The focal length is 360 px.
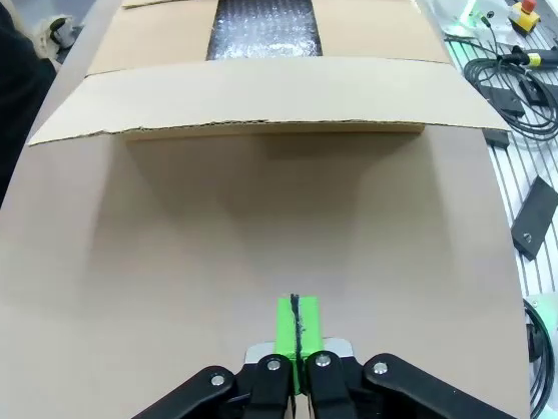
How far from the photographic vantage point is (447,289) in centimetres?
31.2

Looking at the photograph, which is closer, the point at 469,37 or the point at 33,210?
the point at 33,210

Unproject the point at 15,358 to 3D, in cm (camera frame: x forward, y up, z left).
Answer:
(28.0, -15.3, 26.9)

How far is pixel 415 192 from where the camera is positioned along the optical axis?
14.09 inches

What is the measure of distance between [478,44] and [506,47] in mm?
82

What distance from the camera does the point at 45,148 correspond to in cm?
39.6

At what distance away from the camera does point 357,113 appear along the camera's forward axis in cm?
21.0

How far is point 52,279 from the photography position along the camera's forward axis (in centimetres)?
32.0

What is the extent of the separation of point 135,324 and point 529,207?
583mm

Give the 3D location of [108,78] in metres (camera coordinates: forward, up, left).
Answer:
(0.288, 0.119, 0.152)

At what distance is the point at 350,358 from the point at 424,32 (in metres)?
0.343

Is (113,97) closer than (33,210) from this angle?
Yes

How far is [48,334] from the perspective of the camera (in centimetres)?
29.4

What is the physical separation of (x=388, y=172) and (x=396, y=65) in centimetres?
11.9

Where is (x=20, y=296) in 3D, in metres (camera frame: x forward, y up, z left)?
(0.310, -0.092, 0.275)

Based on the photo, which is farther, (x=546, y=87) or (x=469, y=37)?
(x=469, y=37)

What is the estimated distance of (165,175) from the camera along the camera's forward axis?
0.372 metres

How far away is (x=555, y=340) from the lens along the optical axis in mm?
385

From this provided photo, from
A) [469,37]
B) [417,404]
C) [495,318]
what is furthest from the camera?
[469,37]

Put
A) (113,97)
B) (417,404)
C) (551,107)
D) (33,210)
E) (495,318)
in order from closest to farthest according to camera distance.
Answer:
(417,404) < (113,97) < (495,318) < (33,210) < (551,107)

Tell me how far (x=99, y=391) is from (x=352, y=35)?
1.350 feet

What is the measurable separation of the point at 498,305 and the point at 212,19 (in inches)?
16.00

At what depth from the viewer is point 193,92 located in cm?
24.4
